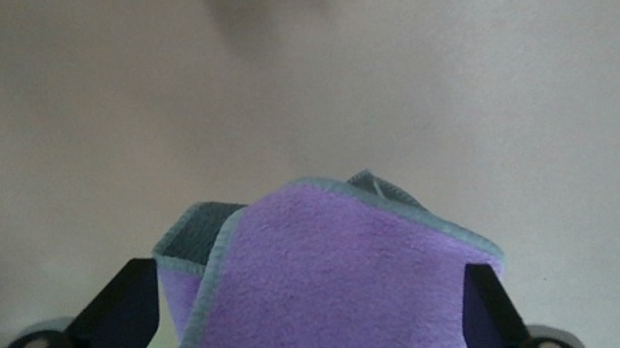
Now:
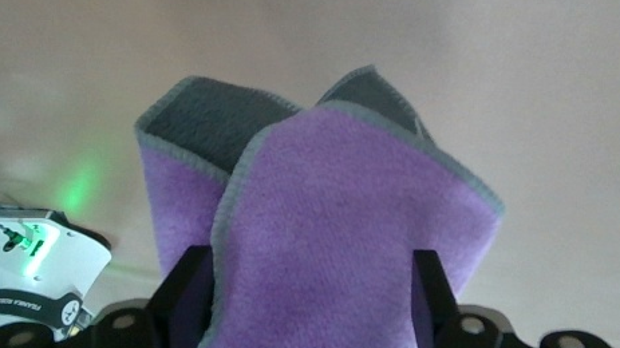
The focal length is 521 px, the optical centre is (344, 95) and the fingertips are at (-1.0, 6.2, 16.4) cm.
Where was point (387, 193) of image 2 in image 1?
[364, 255]
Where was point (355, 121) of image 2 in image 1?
[324, 192]
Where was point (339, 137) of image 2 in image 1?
[312, 209]
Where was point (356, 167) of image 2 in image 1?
[333, 235]
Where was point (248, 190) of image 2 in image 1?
[228, 271]
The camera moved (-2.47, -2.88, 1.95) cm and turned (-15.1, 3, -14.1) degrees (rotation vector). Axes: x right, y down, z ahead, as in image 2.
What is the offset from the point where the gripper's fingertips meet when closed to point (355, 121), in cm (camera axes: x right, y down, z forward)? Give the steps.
Match in image 1: (324, 192)
Lens distortion: small
Without the rotation = (324, 192) rotated by (15.1, -3, 14.1) degrees = (291, 44)
Shift in y = 44 - 121 = -77 px
Pixels from centre = 44 - 95 = -51 px
Depth = (focal length * move down - pixels from centre * move ahead) / shift = (521 * (-2.88) - (-51) * 1.95) / (-77) = (-1500.48 - (-99.45)) / (-77) = -1401.03 / (-77) = 18.2 cm
Right of the camera = (x - centre x) * depth / focal length = (355 - 344) * 18.2 / 521 = 0.4 cm
Down from the camera = (y - centre y) * depth / focal length = (121 - 95) * 18.2 / 521 = 0.9 cm
Offset = (right, down, depth) - fingertips = (0.4, 0.9, 18.2) - (-1.0, 6.2, 16.4) = (1.4, -5.3, 1.8) cm
Would the fingertips close on that exact spot? no
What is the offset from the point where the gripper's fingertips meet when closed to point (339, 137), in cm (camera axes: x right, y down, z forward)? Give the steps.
Match in image 1: (312, 209)
Lens distortion: small
Without the rotation = (312, 209) rotated by (15.1, -3, 14.1) degrees = (276, 57)
Shift in y = 57 - 137 = -80 px
Pixels from centre = 57 - 95 = -38 px
Depth = (focal length * move down - pixels from centre * move ahead) / shift = (521 * (-2.88) - (-38) * 1.95) / (-80) = (-1500.48 - (-74.1)) / (-80) = -1426.38 / (-80) = 17.8 cm
Right of the camera = (x - centre x) * depth / focal length = (339 - 344) * 17.8 / 521 = -0.2 cm
Down from the camera = (y - centre y) * depth / focal length = (137 - 95) * 17.8 / 521 = 1.4 cm
Offset = (right, down, depth) - fingertips = (-0.2, 1.4, 17.8) - (-1.0, 6.2, 16.4) = (0.8, -4.8, 1.4) cm
Would the fingertips close on that exact spot? no
